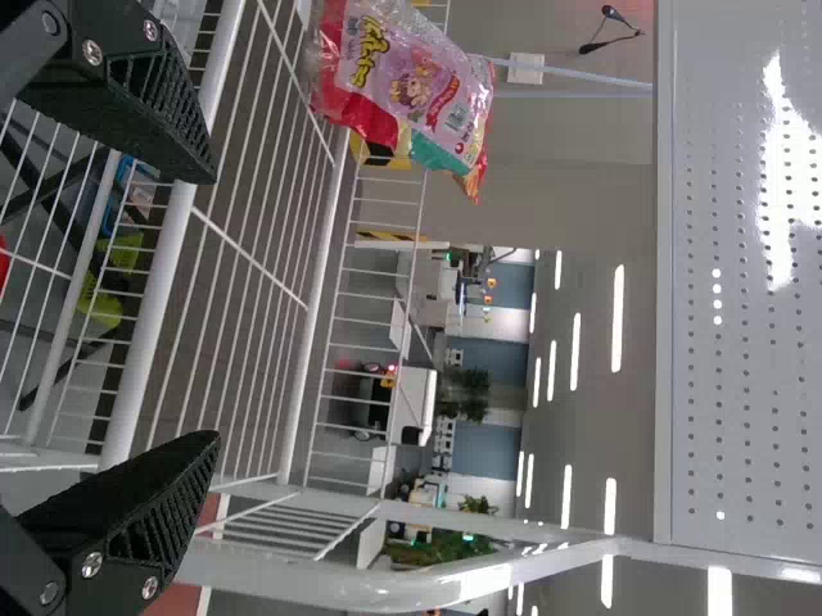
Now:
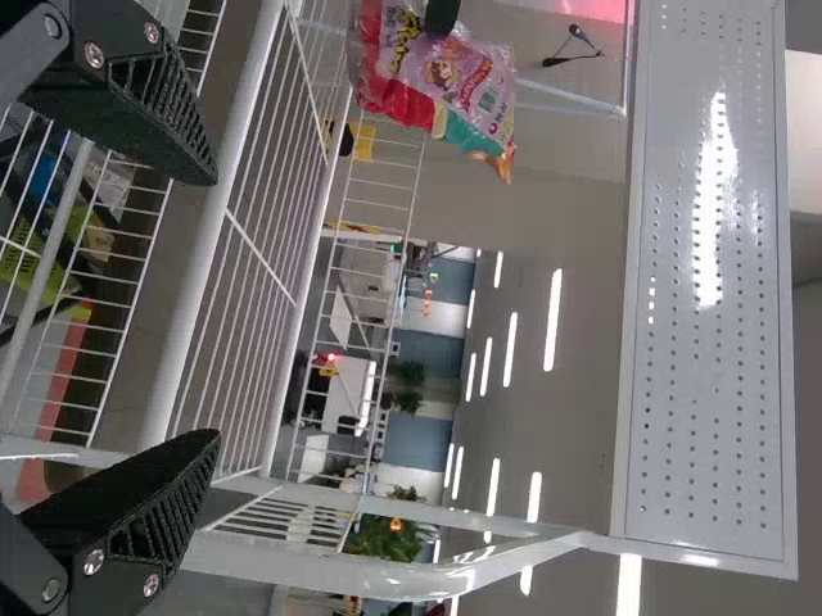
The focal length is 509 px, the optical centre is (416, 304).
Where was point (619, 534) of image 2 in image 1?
[665, 540]
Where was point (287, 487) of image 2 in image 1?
[304, 494]
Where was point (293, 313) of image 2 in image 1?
[305, 317]
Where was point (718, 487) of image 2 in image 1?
[781, 486]
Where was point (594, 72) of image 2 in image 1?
[632, 54]
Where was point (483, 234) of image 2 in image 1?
[532, 233]
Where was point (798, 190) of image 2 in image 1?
out of view
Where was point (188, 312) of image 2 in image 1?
[152, 312]
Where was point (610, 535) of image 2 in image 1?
[654, 542]
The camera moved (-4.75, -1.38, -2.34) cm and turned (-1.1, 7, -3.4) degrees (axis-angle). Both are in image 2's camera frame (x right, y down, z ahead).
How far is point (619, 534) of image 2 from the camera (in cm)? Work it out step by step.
Same point in image 1: (665, 540)
Lens distortion: small
Without the rotation = (665, 540) rotated by (1.1, -7, 3.4) degrees = (577, 529)
Disparity in x = 577 - 619 = -42 px
Pixels from centre = 577 - 416 = 161 px
Depth = (focal length * move right - pixels from centre * move ahead) / disparity = (509 * (-4.75) - 161 * (-2.34)) / (-42) = (-2417.75 - (-376.74)) / (-42) = -2041.01 / (-42) = 48.6 cm
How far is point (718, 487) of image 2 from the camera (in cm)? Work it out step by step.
Same point in image 1: (781, 486)
Lens distortion: small
Without the rotation = (781, 486) rotated by (1.1, -7, 3.4) degrees = (682, 480)
Disparity in x = 682 - 718 = -36 px
Pixels from centre = 682 - 416 = 266 px
Depth = (focal length * move right - pixels from centre * move ahead) / disparity = (509 * (-4.75) - 266 * (-2.34)) / (-36) = (-2417.75 - (-622.44)) / (-36) = -1795.31 / (-36) = 49.9 cm
